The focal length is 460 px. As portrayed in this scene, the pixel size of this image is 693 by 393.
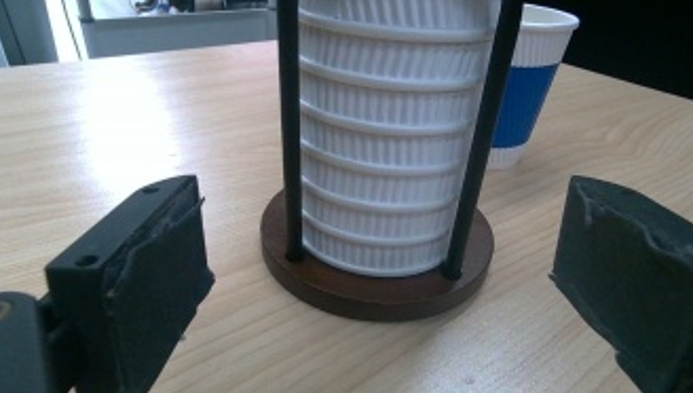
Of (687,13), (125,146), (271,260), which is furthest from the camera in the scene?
(687,13)

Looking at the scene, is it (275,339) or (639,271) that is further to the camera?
(275,339)

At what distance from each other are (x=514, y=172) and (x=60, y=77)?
1.260 ft

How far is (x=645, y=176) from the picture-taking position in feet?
0.971

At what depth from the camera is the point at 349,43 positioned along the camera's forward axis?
14.1cm

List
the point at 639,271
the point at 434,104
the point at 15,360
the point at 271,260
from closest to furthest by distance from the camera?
the point at 15,360 < the point at 639,271 < the point at 434,104 < the point at 271,260

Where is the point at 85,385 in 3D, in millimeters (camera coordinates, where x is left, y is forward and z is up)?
(42, 73, -30)

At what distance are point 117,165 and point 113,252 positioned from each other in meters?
0.226

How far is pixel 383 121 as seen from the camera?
5.89 inches

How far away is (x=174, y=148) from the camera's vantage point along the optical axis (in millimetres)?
296

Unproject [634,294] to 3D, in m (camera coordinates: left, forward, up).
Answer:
(-0.051, 0.080, -0.017)

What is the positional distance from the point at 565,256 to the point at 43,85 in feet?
1.398

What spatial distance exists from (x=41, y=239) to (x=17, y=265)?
0.059 ft

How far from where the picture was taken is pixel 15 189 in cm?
24.6

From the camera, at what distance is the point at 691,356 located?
7.0cm

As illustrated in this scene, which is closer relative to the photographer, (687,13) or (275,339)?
(275,339)

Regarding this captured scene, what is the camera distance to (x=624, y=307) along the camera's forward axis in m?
0.082

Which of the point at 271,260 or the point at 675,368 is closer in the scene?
the point at 675,368

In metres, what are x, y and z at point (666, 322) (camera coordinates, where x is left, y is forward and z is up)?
(-0.052, 0.073, -0.021)

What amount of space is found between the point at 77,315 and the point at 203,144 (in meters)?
0.244

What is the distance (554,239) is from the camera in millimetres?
229

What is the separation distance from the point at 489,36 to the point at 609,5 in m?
0.631

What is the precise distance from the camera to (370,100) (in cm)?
14.7
